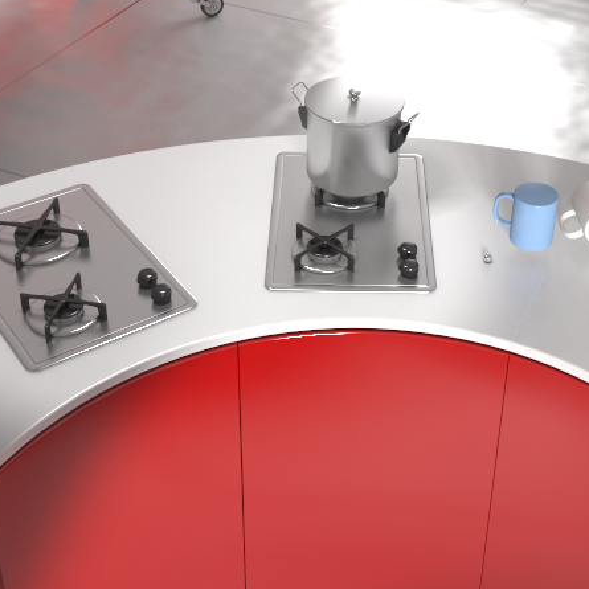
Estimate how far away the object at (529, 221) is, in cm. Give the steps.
Endpoints: (528, 182), (528, 250)
Actual size ≈ 12.6 cm
Size in pixels = 250 − 182 = 68 px
Focal length ≈ 1170 px
Depth = focal length × actual size / size in pixels = 1170 × 12.6 / 68 = 216.8 cm
